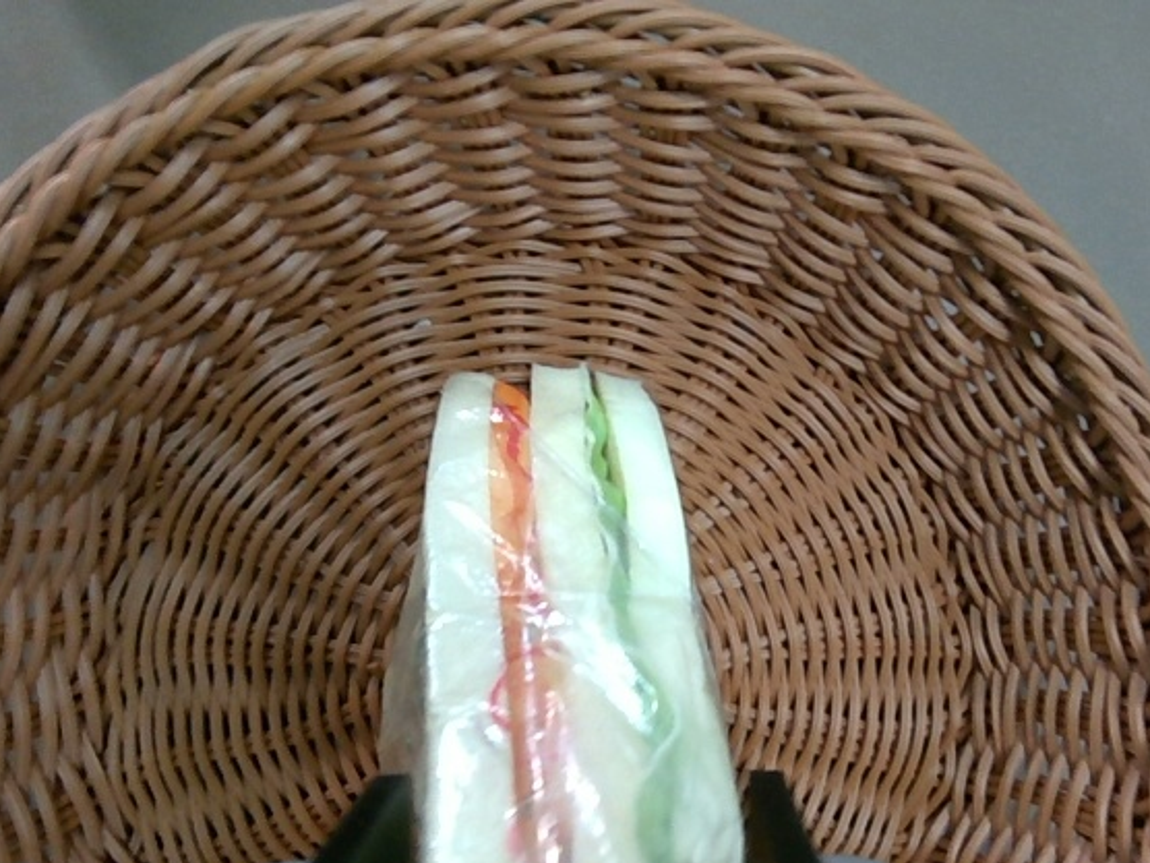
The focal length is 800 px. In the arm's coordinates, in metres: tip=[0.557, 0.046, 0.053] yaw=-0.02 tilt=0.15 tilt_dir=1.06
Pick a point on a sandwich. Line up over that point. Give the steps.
Sandwich: at (559, 725)
Going straight down, the gripper lands at: (571, 765)
Offset right in the image ≈ -0.002 m
Offset up in the image ≈ 0.019 m
Image right, in the arm's axes = (cos(yaw), sin(yaw)) = (cos(-0.02), sin(-0.02)) = (1.000, -0.020)
Image up, in the arm's axes = (-sin(yaw), cos(yaw)) = (0.020, 1.000)
Move = offset right · image right + offset up · image up = -0.002 · (1.000, -0.020) + 0.019 · (0.020, 1.000) = (-0.002, 0.019) m
New position = tip + move = (0.557, 0.046) + (-0.002, 0.019) = (0.555, 0.065) m
Distance to move = √((-0.002)² + 0.019²) = 0.019 m
Lined up already (within 0.02 m)? 0.019 < 0.02, so yes
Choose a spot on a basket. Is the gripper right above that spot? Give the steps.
Basket: at (954, 520)
Going straight down, the gripper lands at: (571, 765)
Offset right in the image ≈ 0.100 m
Offset up in the image ≈ 0.047 m
Image right, in the arm's axes = (cos(yaw), sin(yaw)) = (cos(-0.02), sin(-0.02)) = (1.000, -0.020)
Image up, in the arm's axes = (-sin(yaw), cos(yaw)) = (0.020, 1.000)
Move = offset right · image right + offset up · image up = 0.100 · (1.000, -0.020) + 0.047 · (0.020, 1.000) = (0.101, 0.045) m
New position = tip + move = (0.557, 0.046) + (0.101, 0.045) = (0.658, 0.091) m
Distance to move = √(0.101² + 0.045²) = 0.111 m
Lined up (within 0.02 m)? 0.111 ≥ 0.02, so no
